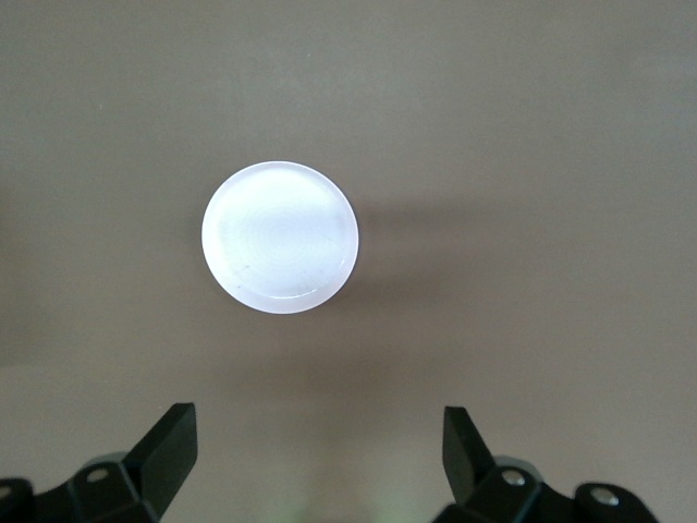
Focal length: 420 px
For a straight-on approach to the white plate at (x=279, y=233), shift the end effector 2.9 inches to the left and 2.2 inches up.
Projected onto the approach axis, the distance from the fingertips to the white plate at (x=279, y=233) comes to 14.2 inches.
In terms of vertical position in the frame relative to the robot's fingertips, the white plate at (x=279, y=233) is further up.
